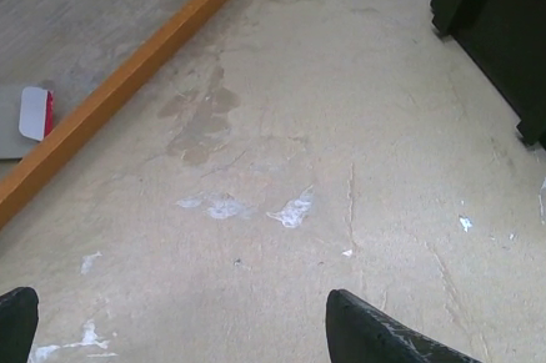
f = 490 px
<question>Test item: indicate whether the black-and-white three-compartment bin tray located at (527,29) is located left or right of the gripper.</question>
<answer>Looks like right.</answer>
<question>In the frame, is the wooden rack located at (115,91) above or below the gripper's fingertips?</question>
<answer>In the frame, the wooden rack located at (115,91) is above the gripper's fingertips.</answer>
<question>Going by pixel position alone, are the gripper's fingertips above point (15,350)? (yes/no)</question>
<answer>Yes.</answer>
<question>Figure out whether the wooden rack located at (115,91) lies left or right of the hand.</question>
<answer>Left, judging by the image.</answer>
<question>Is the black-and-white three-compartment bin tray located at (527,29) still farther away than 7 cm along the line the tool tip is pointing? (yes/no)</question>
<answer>Yes.</answer>
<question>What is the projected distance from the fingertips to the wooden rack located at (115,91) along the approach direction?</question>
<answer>0.145 m ahead.</answer>
